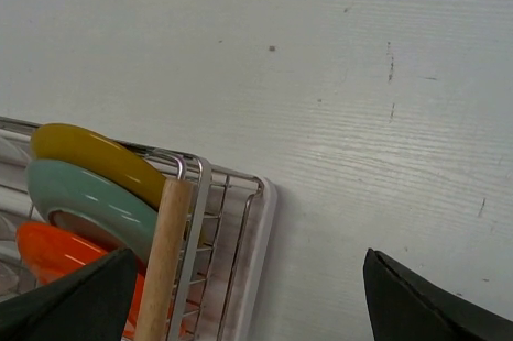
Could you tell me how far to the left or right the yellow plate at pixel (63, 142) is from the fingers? 12.9 cm left, more or less.
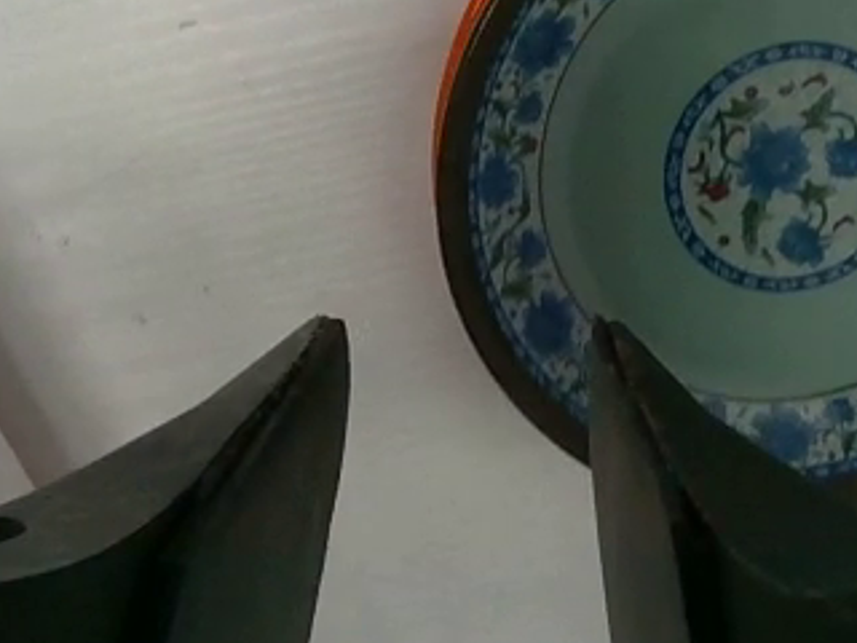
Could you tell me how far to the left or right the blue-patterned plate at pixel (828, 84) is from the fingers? 6.9 cm right, more or less.
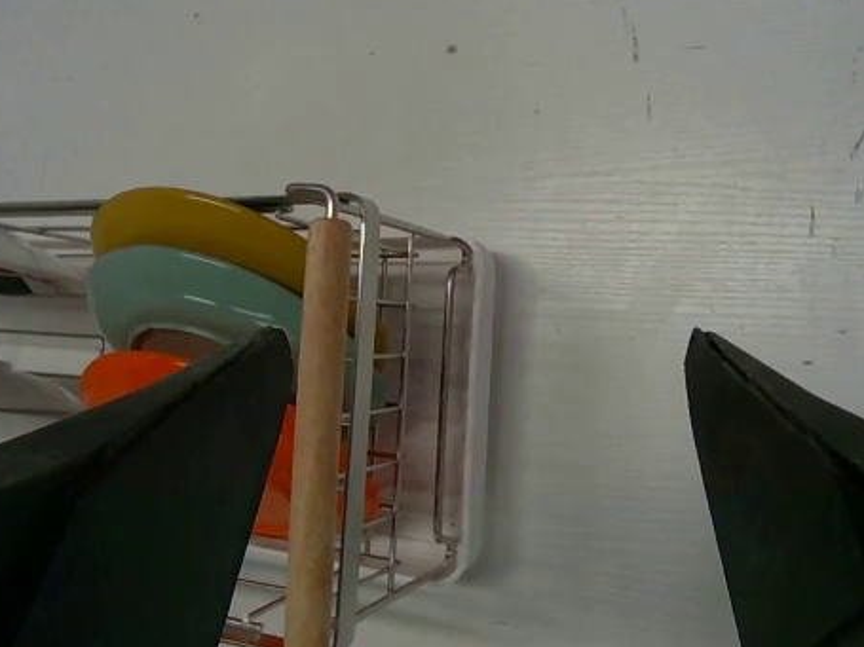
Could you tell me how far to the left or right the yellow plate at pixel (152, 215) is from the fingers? 14.8 cm left, more or less.
